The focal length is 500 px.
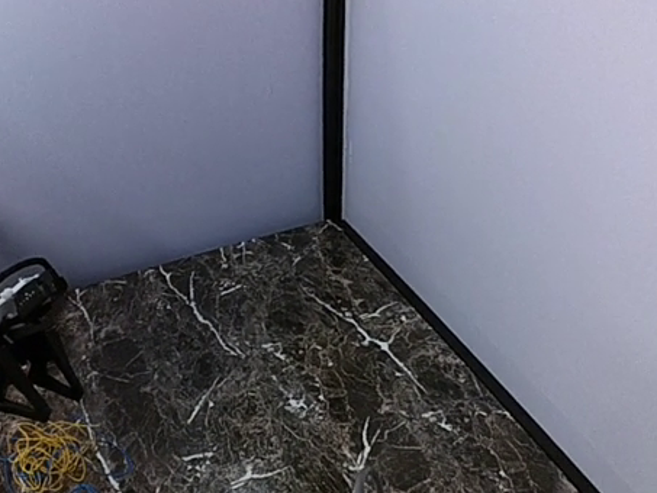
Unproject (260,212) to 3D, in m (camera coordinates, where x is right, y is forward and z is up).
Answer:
(-0.136, 0.990, 0.069)

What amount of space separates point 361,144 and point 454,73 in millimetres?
303

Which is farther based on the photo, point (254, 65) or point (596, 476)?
point (254, 65)

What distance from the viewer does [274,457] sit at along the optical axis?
55.0cm

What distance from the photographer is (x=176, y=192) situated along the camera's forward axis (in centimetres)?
88.3

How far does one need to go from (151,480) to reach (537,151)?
1.912 ft

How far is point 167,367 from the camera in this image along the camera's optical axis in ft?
2.195

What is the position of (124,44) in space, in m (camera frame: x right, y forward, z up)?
(-0.326, 0.708, 0.326)

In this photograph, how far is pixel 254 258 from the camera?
0.892 meters

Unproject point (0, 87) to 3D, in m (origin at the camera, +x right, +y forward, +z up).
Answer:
(-0.514, 0.643, 0.258)

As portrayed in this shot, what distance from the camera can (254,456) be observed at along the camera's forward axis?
0.551 metres

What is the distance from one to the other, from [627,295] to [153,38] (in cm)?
75.5

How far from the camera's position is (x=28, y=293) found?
0.406 m

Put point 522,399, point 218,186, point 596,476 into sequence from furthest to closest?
point 218,186 → point 522,399 → point 596,476

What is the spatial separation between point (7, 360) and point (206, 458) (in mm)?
265

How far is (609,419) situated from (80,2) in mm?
920

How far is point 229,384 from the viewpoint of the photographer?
2.111 ft

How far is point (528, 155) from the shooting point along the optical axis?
0.528m

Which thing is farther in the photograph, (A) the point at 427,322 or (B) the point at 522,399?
(A) the point at 427,322

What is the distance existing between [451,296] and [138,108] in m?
0.593

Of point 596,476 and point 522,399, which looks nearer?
point 596,476

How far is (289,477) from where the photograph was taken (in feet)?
1.727

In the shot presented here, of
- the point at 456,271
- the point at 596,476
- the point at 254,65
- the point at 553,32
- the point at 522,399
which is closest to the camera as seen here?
the point at 553,32
